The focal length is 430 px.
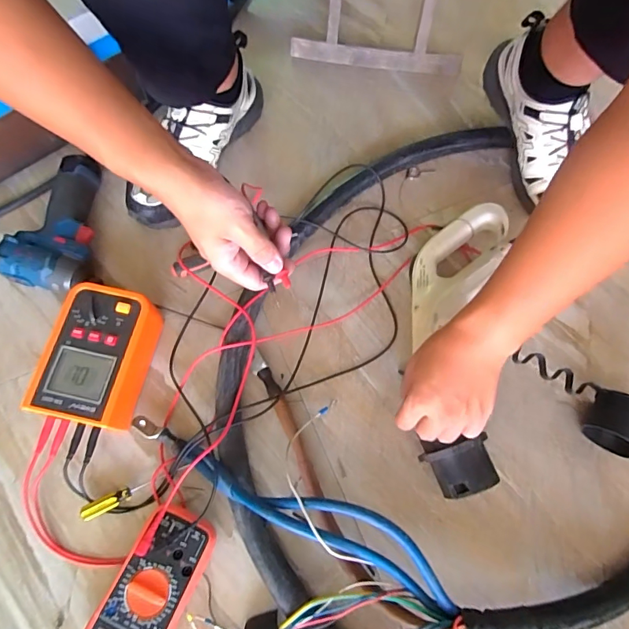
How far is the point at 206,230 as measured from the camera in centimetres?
37.1

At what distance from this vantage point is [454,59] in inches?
27.96

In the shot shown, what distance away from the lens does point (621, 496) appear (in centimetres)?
51.0

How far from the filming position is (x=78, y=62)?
324 millimetres

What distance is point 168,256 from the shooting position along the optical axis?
606 millimetres

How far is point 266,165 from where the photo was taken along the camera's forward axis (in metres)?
0.66

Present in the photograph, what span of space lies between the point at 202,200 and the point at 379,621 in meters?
0.47

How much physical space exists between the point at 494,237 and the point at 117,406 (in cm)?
52.3

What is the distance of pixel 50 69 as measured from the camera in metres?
0.31

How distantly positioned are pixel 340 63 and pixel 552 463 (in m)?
0.67

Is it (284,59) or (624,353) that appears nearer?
(624,353)

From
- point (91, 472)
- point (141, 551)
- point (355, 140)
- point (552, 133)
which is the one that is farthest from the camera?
point (355, 140)

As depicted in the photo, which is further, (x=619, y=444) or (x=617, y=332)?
(x=617, y=332)

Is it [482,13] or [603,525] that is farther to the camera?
[482,13]

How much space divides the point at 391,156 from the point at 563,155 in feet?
0.74

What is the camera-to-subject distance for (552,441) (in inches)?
20.65

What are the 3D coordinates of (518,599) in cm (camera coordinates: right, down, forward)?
(22.6, 31.7, 46.3)

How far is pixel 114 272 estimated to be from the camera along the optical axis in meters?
0.58

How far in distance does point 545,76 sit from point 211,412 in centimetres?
58.9

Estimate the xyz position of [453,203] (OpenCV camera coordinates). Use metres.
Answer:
(0.204, -0.161, 0.635)

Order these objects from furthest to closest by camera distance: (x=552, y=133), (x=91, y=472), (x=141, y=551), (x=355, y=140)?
1. (x=355, y=140)
2. (x=552, y=133)
3. (x=91, y=472)
4. (x=141, y=551)

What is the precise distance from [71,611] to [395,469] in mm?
392

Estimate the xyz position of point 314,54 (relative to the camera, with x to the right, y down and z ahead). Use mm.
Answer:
(-1, -423, 716)
